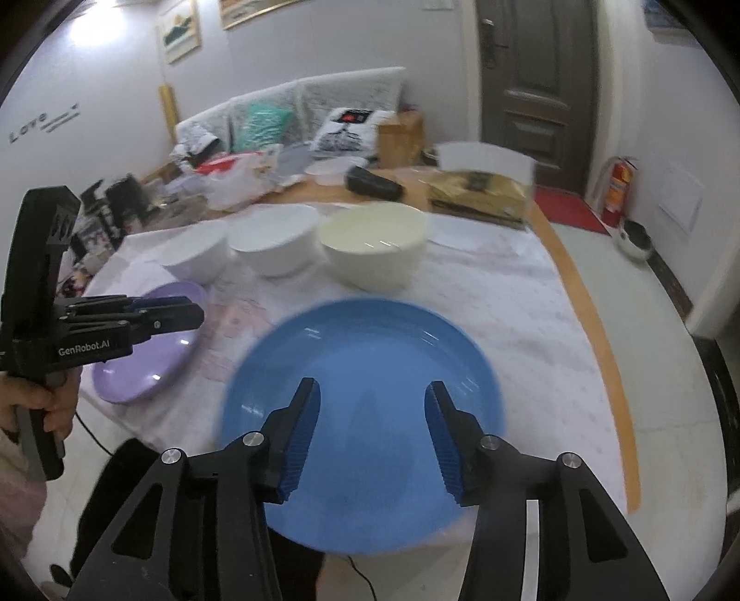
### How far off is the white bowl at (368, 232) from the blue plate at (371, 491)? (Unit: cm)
28.2 centimeters

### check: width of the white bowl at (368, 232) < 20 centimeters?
yes

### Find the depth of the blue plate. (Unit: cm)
16.2 centimeters

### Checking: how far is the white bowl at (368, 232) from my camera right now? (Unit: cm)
34.2 centimeters

